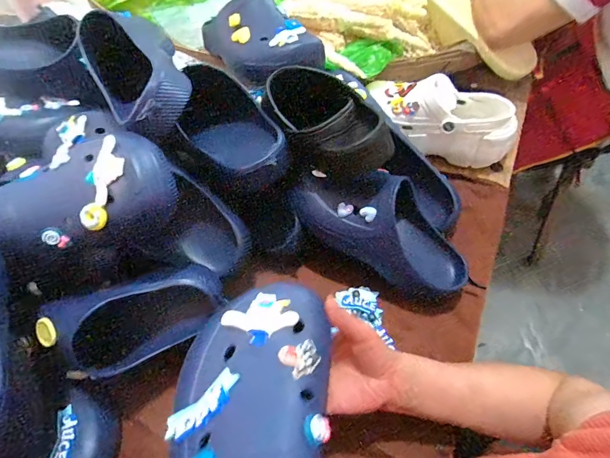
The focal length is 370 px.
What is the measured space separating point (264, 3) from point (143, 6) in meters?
0.39

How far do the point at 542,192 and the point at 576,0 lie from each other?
59.2cm

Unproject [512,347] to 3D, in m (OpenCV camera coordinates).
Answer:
(0.577, 0.328, 1.036)

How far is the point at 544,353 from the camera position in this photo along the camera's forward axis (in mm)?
1028

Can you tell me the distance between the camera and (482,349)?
1.05 meters

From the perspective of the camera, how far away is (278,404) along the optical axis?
10.04 inches

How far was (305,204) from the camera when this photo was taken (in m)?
0.49

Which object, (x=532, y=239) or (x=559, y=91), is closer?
(x=559, y=91)

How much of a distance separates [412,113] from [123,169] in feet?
1.36

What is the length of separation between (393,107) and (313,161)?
0.21m

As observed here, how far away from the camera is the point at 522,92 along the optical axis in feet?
2.18

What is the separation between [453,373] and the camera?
0.38 metres

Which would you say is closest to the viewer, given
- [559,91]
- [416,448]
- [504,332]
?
[416,448]

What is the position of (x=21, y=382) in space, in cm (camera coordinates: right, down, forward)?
(-30.4, 16.5, 40.0)

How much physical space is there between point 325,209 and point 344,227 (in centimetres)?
3.3

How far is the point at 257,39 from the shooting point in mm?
539

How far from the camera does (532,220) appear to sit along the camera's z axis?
3.545 feet

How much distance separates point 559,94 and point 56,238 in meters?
0.93

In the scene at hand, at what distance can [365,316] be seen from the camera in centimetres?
49.1

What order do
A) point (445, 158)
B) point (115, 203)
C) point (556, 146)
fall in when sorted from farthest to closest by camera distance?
1. point (556, 146)
2. point (445, 158)
3. point (115, 203)

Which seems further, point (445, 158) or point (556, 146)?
point (556, 146)

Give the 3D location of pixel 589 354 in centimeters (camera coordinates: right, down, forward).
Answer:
(80.2, 35.3, 105.1)
